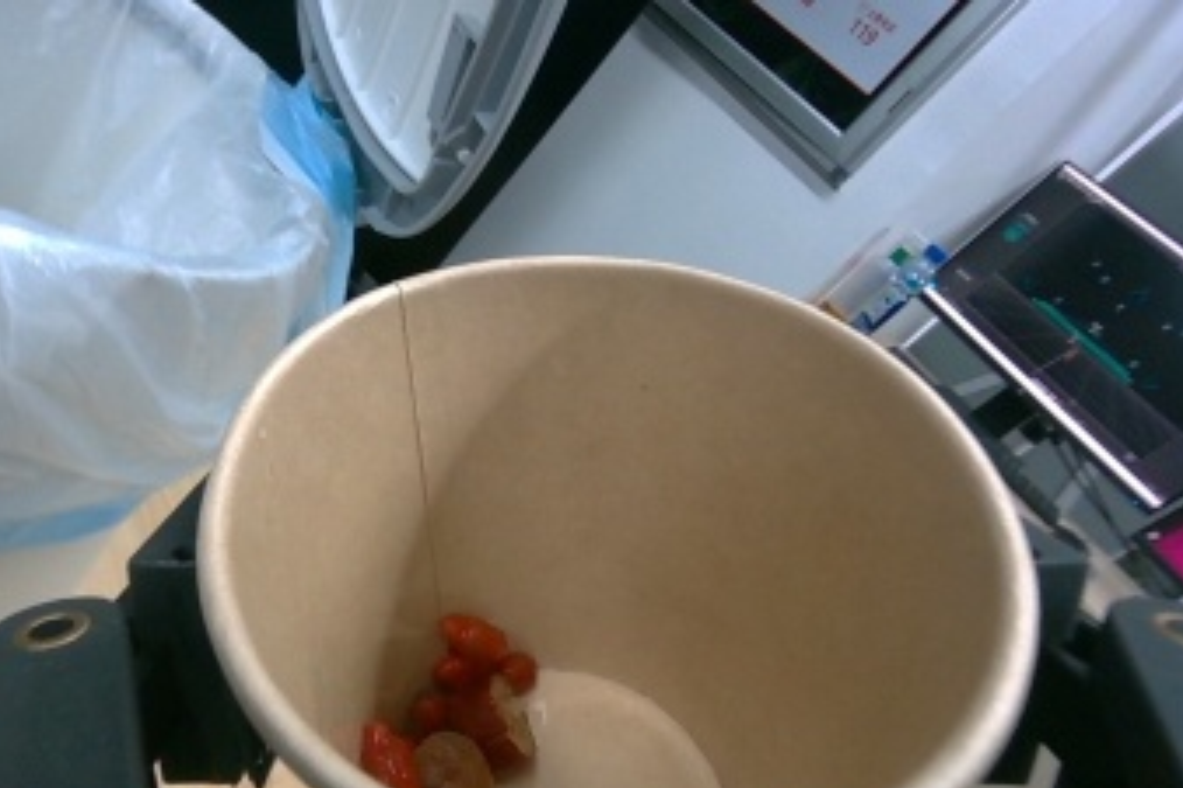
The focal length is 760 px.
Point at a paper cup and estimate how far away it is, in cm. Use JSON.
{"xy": [617, 562], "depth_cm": 13.2}
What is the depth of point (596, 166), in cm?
166.8
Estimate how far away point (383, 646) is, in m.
0.117
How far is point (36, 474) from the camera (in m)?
0.178
